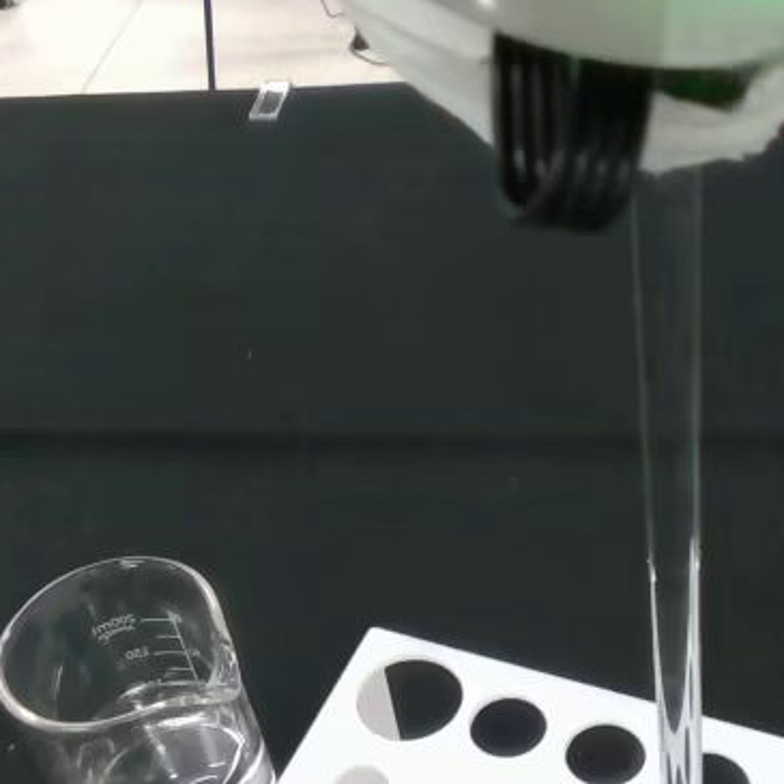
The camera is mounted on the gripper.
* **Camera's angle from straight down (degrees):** 51
